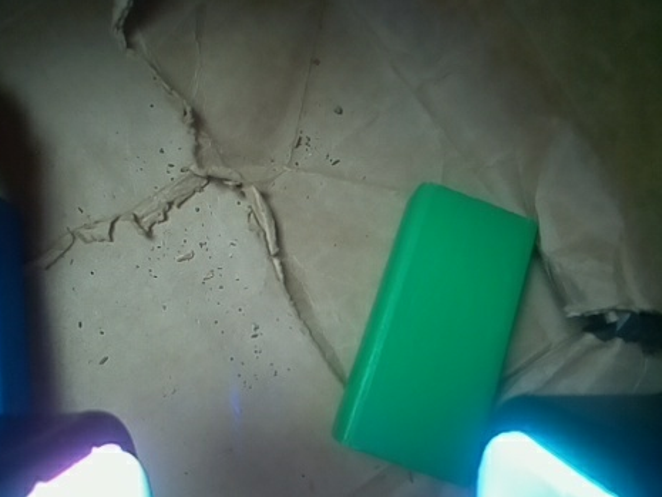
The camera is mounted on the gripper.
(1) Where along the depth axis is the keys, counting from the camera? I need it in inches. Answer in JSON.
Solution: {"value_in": null}
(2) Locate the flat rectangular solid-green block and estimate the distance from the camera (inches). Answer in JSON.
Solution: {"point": [439, 331], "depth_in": 4.5}
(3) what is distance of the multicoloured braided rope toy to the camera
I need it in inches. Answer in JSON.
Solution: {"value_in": null}
